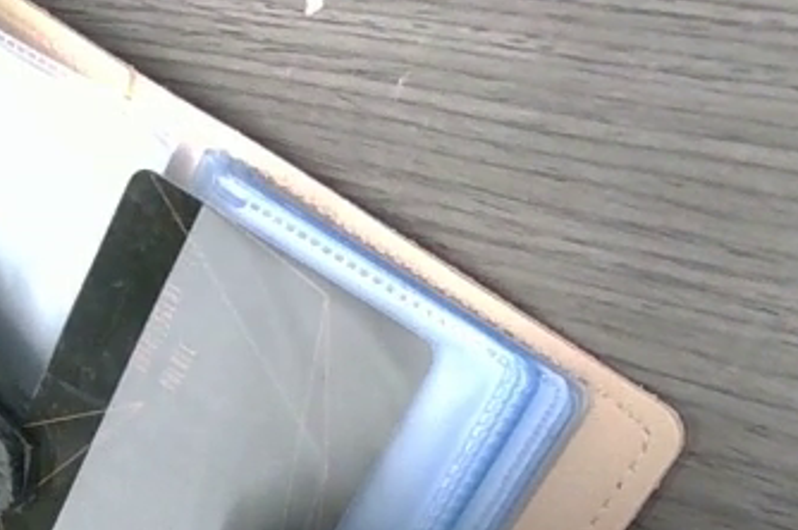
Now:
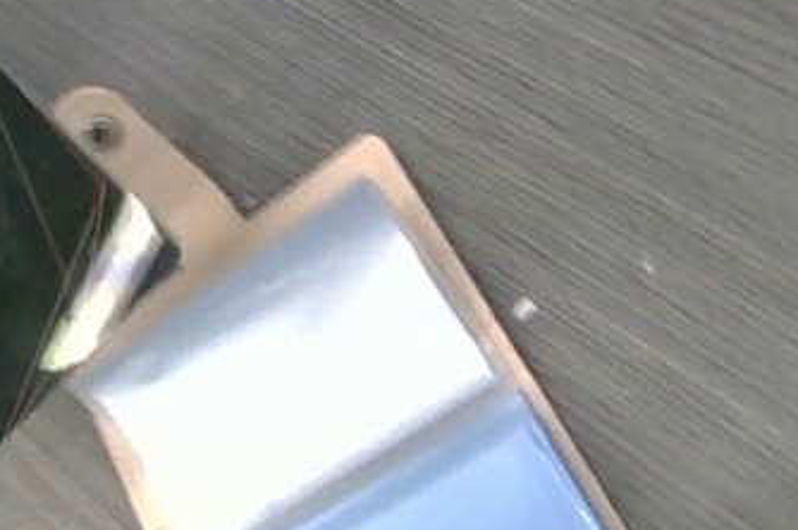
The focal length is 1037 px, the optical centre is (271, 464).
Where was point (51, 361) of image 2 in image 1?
moved
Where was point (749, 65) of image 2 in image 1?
out of view
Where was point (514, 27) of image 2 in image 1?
out of view
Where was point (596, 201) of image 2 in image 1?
out of view
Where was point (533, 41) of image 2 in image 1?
out of view
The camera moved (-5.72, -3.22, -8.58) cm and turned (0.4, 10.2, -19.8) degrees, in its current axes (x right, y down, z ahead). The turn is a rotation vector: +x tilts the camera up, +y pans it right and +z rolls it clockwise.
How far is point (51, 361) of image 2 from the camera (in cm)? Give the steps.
Same point in image 1: it moved, so can't triangulate
Depth ≈ 19.0 cm
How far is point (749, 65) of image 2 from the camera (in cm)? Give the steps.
Same point in image 1: out of view, so can't triangulate
Depth ≈ 23.1 cm
